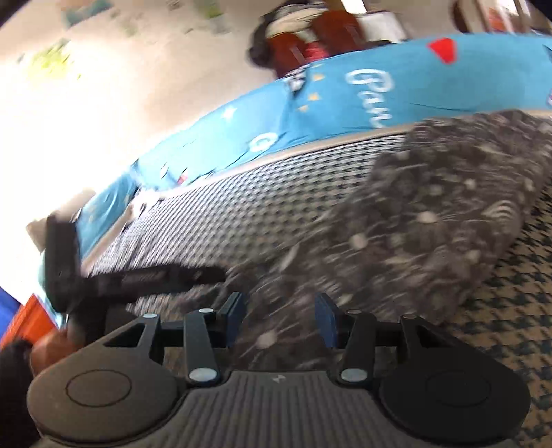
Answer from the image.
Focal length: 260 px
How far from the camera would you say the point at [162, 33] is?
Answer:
1092 mm
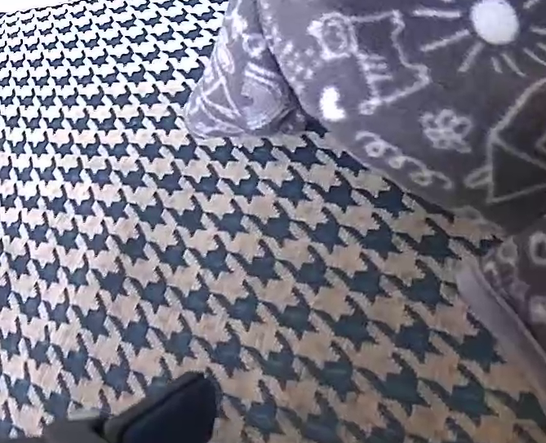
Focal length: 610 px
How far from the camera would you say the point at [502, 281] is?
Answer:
214 mm
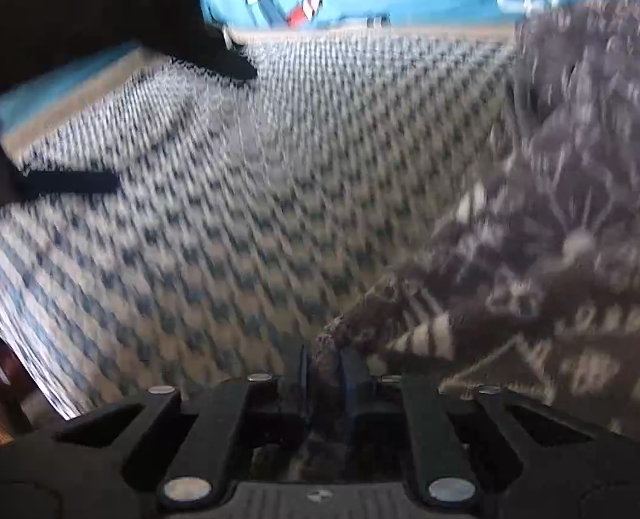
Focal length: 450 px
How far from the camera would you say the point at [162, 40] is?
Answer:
110 mm
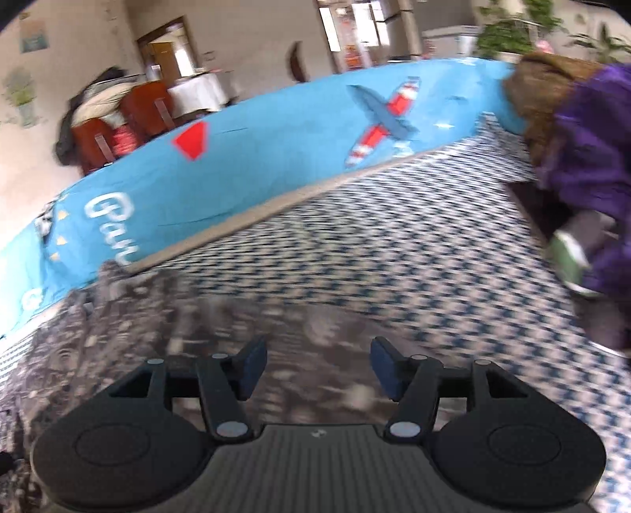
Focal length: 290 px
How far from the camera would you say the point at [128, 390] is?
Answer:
70 mm
